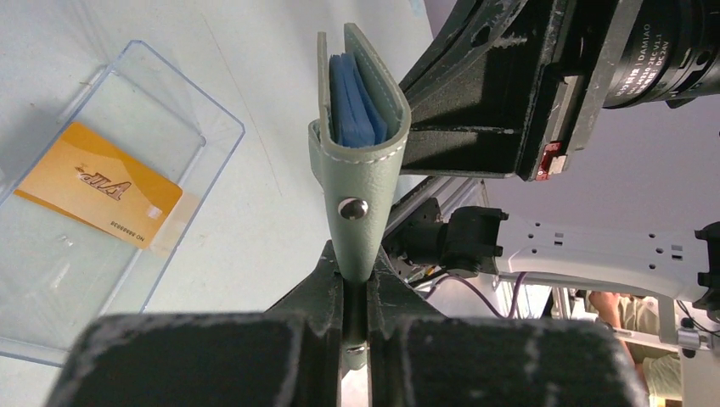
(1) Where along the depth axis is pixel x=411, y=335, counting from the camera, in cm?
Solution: 3.5 centimetres
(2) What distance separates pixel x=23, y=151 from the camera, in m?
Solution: 0.237 metres
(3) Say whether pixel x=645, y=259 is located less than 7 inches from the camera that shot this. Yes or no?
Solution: No
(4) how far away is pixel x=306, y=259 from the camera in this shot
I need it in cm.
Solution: 41.5 centimetres
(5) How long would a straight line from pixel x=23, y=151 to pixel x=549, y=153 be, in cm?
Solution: 31.5 centimetres
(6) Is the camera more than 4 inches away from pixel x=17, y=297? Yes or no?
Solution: Yes
